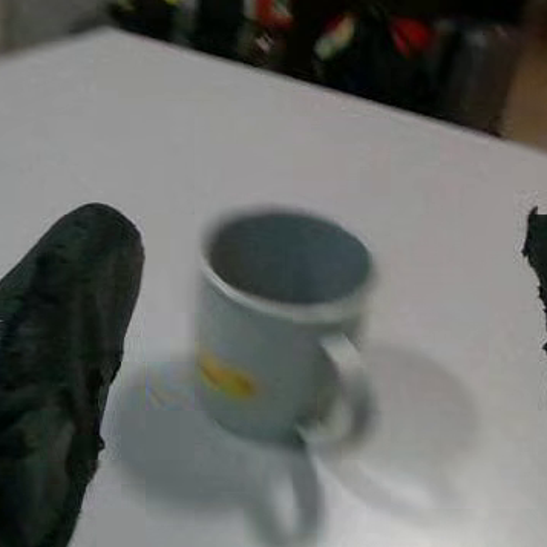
The estimated depth of the mug at (287, 278) from the camera is 0.30 meters.
The actual length of the mug at (287, 278) is close to 0.10 meters.
Side to side, the width of the mug at (287, 278) is about 0.07 meters.
